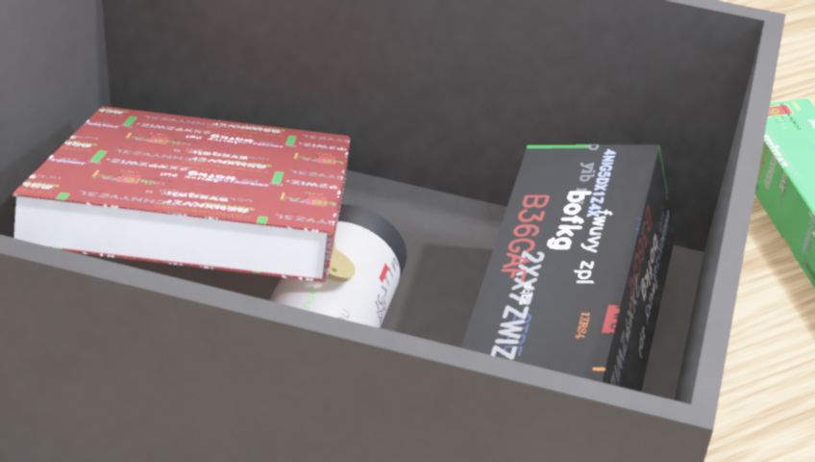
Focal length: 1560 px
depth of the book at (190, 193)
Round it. approximately 0.75 m
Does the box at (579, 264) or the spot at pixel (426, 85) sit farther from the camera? the spot at pixel (426, 85)
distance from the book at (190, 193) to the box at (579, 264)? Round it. approximately 0.20 m
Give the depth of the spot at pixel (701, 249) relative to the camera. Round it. approximately 0.93 m
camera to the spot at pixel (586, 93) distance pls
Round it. approximately 0.88 m
